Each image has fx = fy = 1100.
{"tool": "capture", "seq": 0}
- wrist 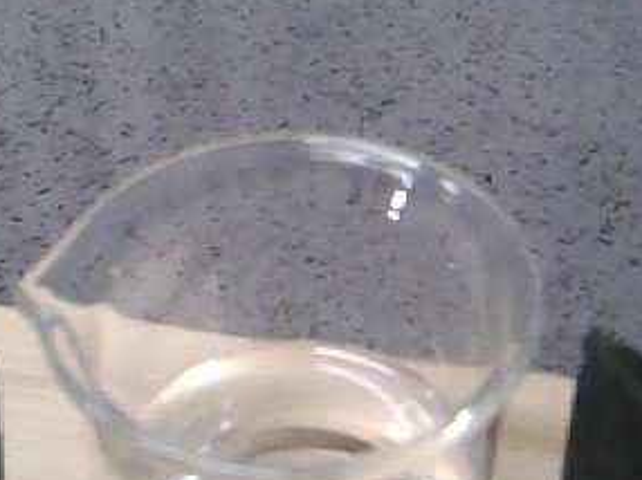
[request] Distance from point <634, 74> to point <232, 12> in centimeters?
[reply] approx. 11.4 centimetres
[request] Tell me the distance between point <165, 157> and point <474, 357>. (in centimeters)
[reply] approx. 10.3 centimetres
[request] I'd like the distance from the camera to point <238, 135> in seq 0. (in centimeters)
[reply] approx. 26.5 centimetres
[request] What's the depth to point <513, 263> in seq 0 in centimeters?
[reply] approx. 22.6 centimetres
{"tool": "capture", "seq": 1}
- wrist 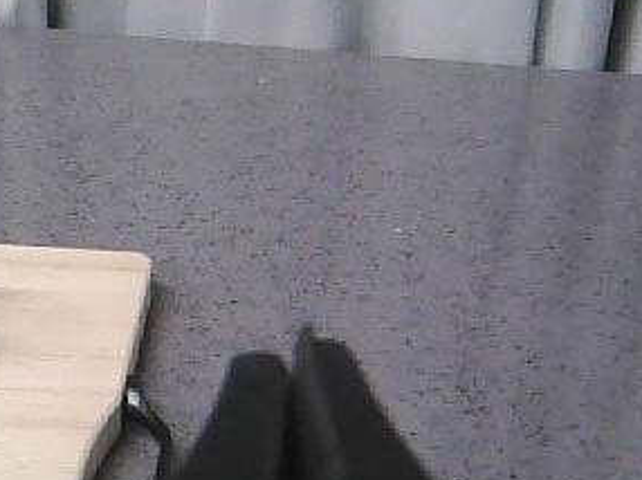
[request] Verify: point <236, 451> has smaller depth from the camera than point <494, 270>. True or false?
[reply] true
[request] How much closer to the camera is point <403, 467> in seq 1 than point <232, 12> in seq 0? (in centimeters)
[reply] 22.7 centimetres
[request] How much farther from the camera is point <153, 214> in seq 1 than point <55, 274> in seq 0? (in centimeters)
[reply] 44.3 centimetres
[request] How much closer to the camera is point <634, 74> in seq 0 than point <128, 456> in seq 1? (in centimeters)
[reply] 11.8 centimetres
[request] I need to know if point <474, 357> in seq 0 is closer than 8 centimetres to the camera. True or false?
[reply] false
